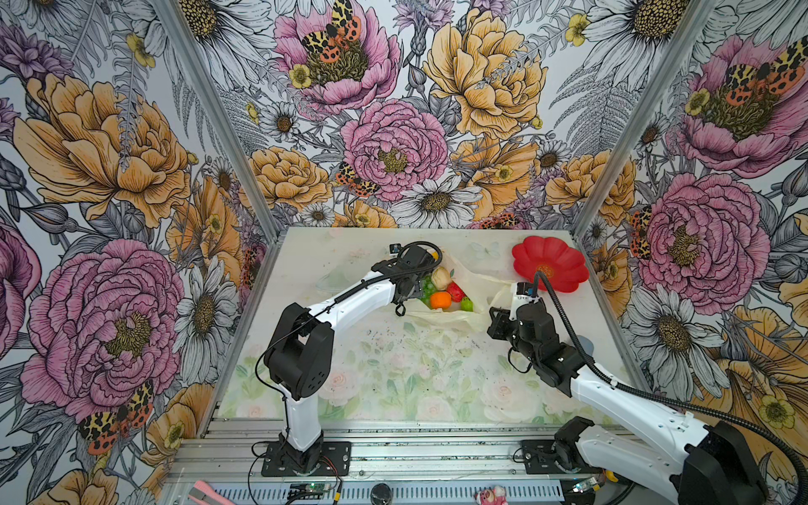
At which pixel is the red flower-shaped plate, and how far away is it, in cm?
(562, 266), 113.7 cm
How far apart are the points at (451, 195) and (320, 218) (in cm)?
50.6
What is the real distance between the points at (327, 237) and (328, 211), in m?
0.10
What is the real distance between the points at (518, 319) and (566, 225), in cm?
79.0
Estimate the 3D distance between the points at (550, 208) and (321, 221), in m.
0.87
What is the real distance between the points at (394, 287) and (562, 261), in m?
0.76
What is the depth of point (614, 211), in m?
1.07
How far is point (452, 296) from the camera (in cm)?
99.9
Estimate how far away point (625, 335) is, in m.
1.01
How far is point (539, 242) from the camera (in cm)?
116.3
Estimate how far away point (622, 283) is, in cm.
102.9
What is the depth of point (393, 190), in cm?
113.4
